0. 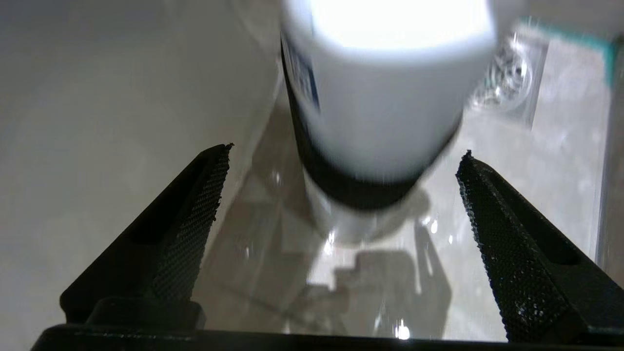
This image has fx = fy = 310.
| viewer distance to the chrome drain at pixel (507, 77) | 32 cm. |
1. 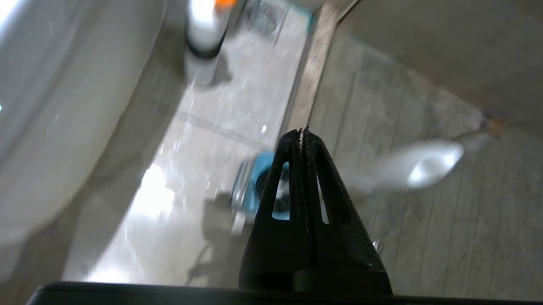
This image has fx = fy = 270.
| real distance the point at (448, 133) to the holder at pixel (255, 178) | 60 cm. |
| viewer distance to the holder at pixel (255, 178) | 41 cm. |
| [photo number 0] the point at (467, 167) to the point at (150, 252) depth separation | 4 cm. |
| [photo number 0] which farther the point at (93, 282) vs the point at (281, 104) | The point at (281, 104). |
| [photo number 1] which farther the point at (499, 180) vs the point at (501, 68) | The point at (499, 180). |
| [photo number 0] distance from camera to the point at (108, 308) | 6 cm. |
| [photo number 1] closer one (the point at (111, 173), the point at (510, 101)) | The point at (111, 173). |
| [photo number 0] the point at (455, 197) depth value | 29 cm. |
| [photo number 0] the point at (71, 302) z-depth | 6 cm. |
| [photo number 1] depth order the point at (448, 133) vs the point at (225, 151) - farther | The point at (448, 133). |
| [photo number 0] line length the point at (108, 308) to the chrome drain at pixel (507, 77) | 38 cm. |
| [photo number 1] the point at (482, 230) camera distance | 74 cm. |
